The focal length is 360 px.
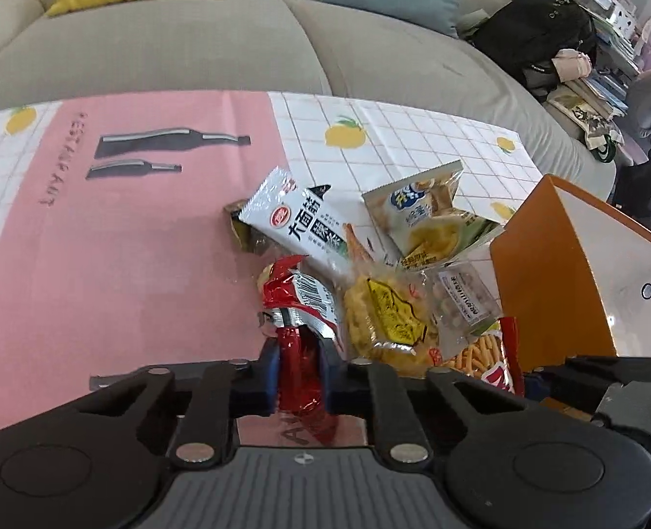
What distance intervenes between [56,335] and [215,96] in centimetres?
36.0

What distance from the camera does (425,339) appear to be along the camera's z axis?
249 mm

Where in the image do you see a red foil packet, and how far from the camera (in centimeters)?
(301, 305), 15.3 centimeters

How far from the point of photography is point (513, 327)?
0.200 meters

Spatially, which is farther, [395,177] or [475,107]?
[475,107]

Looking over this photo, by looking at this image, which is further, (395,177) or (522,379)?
(395,177)

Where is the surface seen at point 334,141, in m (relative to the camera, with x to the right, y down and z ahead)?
(0.013, -0.152, 0.431)

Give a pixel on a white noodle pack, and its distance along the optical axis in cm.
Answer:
[297, 222], 28.2 cm

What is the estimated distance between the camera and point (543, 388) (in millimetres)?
179

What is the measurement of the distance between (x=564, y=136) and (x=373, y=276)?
87.7cm

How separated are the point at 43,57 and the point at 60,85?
144 millimetres

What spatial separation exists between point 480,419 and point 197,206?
11.85 inches

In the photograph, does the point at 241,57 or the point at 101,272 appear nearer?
the point at 101,272

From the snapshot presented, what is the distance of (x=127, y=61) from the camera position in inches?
17.50

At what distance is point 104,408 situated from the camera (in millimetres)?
71

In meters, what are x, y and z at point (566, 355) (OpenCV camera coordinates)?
(0.191, 0.071, 0.234)

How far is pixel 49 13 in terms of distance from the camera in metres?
0.516

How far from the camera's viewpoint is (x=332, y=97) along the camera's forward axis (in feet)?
1.646

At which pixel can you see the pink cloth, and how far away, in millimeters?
(105, 251), 262 millimeters

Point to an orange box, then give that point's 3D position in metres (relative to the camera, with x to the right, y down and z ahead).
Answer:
[550,276], at (0.199, 0.011, 0.277)

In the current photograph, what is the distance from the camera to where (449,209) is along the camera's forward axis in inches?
12.11
